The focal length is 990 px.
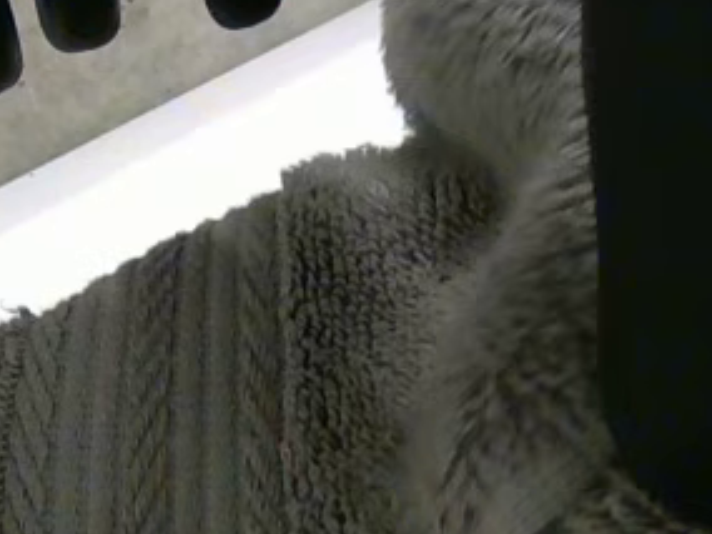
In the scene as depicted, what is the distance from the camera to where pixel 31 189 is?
1.907 ft

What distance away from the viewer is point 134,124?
66.5 cm

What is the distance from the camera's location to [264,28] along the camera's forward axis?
768 mm

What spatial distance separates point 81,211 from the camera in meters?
0.461

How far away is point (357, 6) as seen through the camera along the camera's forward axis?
82.8 centimetres

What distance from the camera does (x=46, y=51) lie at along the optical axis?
65.2cm

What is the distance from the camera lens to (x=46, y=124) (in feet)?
2.154

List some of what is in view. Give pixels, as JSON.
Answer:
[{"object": "towel", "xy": [161, 490]}]
